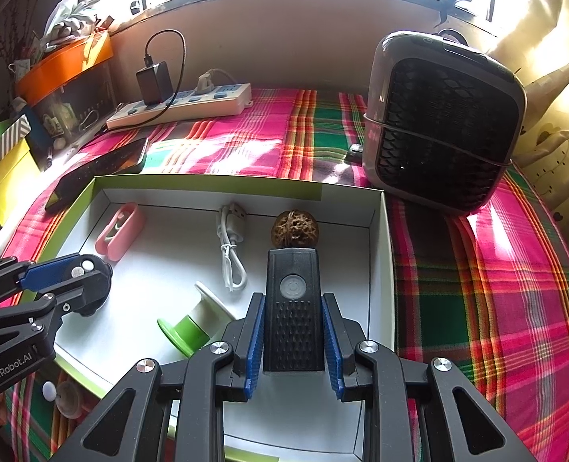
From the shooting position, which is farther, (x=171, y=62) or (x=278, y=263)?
(x=171, y=62)

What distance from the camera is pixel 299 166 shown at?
0.718 ft

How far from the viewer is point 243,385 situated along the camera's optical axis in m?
0.064

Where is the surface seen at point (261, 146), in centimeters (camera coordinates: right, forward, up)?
(-2.4, 24.4, 8.7)

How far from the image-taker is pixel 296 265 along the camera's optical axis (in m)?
0.120

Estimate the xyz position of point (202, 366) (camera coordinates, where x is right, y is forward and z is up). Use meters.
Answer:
(-0.027, 0.067, -0.043)

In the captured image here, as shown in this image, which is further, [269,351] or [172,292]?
[172,292]

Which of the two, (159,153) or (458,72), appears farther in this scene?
(159,153)

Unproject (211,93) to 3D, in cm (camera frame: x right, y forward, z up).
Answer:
(-10.9, 31.2, 20.5)

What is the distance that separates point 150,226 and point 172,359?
10.7 cm

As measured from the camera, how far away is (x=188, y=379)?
0.200 feet

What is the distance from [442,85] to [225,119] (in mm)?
268

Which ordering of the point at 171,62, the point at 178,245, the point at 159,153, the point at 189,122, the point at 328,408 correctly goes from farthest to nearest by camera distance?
the point at 171,62 > the point at 189,122 > the point at 159,153 > the point at 178,245 > the point at 328,408

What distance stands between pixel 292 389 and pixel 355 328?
0.161 feet

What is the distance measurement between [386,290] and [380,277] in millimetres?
15

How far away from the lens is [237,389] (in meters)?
0.063

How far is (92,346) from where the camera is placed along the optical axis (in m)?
0.113

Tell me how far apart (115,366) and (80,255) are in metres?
0.082

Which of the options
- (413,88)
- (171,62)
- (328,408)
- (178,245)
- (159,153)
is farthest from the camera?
(171,62)

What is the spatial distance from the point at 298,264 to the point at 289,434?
0.088 metres

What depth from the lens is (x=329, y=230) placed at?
0.541 ft

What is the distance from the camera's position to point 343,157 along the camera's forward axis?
228mm

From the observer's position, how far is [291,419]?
0.308 ft
